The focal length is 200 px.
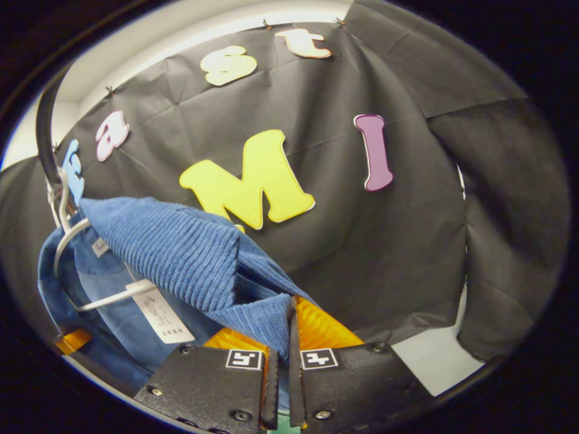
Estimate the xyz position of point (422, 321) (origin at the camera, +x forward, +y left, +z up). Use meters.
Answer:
(0.751, -0.777, -0.669)

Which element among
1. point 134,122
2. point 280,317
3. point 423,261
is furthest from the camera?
point 423,261

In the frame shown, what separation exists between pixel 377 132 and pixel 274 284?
0.651m

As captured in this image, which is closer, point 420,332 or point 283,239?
point 283,239

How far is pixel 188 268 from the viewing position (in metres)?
0.099

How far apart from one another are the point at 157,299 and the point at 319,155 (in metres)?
0.553

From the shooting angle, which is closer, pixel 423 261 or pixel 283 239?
pixel 283 239

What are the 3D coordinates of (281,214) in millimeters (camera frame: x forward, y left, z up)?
(560, 23, 9)

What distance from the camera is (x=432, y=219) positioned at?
634mm

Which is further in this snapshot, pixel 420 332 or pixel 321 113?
pixel 420 332

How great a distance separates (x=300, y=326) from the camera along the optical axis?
91mm

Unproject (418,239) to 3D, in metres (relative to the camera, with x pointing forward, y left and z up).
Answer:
(0.659, -0.528, -0.098)

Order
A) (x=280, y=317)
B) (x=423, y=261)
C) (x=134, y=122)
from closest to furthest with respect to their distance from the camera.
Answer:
1. (x=280, y=317)
2. (x=134, y=122)
3. (x=423, y=261)

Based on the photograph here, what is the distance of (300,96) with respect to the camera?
1.683 feet

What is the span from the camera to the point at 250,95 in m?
0.498

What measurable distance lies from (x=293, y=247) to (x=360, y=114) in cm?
55.5

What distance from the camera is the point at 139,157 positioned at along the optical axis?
0.480 m

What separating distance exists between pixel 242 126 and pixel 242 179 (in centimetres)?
18.9

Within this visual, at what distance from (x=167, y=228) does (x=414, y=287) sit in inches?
39.17

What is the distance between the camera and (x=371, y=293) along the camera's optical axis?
2.436ft

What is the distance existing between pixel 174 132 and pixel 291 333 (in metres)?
0.668

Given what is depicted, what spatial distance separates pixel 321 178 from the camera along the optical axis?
0.560 m

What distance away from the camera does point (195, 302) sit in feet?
0.309
